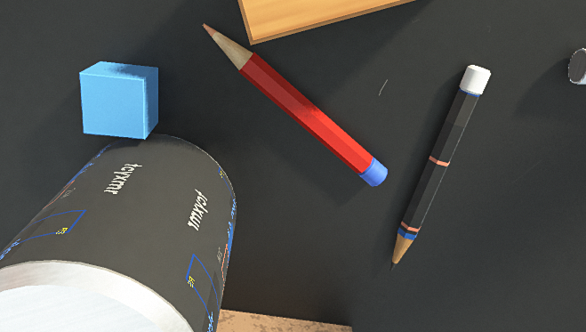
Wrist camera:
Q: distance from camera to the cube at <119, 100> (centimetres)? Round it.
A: around 19 centimetres
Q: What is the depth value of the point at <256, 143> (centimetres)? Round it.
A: around 22 centimetres
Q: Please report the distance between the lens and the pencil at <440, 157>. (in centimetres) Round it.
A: around 22 centimetres
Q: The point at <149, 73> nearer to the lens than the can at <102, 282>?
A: no
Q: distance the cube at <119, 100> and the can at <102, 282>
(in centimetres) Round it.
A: around 9 centimetres
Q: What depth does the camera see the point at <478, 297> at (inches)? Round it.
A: around 10 inches
